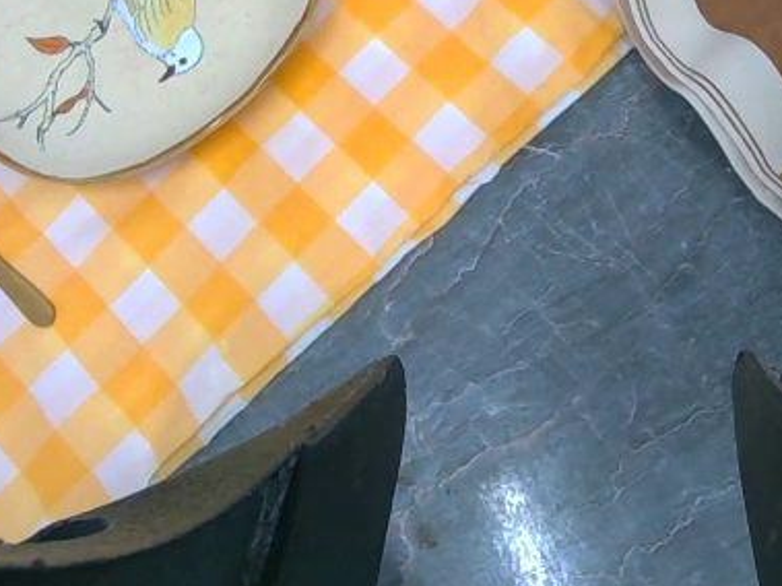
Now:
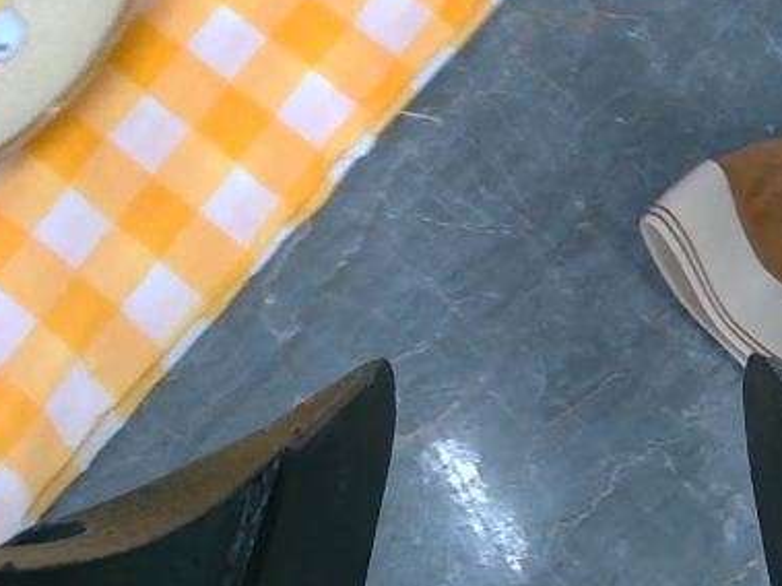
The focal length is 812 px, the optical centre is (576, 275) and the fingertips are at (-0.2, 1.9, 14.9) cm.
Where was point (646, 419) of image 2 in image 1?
[730, 456]
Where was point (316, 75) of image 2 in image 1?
[452, 106]
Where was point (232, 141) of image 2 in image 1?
[370, 159]
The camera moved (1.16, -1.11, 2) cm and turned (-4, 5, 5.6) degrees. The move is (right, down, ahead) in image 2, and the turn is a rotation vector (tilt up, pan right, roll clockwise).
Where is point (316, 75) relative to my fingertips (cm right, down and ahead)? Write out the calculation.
Same point in image 1: (452, 106)
Lens distortion: small
With the camera's turn undone = (452, 106) rotated by (4, -5, -5.6) degrees = (356, 59)
Shift in x = 356 - 316 = 40 px
Pixels from centre = 356 - 576 = -220 px
Depth = (focal length · move right - pixels from centre · move ahead) / shift = (812 · 1.16 - (-220) · 2) / 40 = (941.92 - (-440)) / 40 = 1381.92 / 40 = 34.5 cm
Right of the camera = (x - centre x) · depth / focal length = (316 - 576) · 34.5 / 812 = -11.0 cm
Down from the camera = (y - centre y) · depth / focal length = (75 - 275) · 34.5 / 812 = -8.5 cm
Offset = (right, down, depth) - fingertips = (-11.0, -8.5, 34.5) - (-0.2, 1.9, 14.9) = (-10.8, -10.4, 19.6) cm
Between the fingers? no
